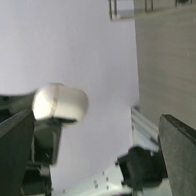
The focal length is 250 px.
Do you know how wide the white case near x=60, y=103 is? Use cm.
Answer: Close to 2.9 cm.
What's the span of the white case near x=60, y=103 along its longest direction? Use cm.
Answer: It measures roughly 4.7 cm.
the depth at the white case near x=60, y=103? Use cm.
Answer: Somewhere near 19.5 cm.
